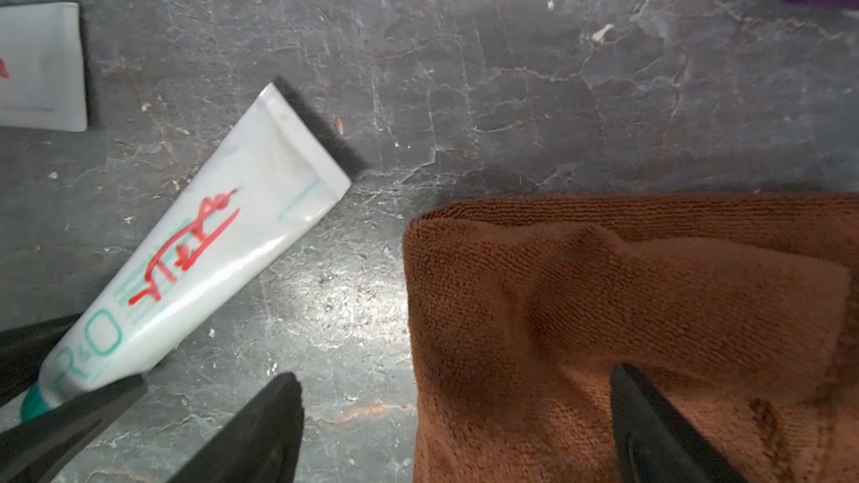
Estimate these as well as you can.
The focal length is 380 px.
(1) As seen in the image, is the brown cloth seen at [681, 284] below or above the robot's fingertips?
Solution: The brown cloth seen at [681, 284] appears above the robot's fingertips in the image.
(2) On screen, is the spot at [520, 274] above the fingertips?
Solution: Yes.
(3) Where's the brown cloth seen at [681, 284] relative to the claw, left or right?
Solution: Right, I think.
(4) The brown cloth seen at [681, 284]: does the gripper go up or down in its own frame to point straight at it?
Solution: The gripper should go up.
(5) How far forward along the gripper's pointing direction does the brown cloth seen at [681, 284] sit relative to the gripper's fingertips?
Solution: The brown cloth seen at [681, 284]: 2.1 cm.
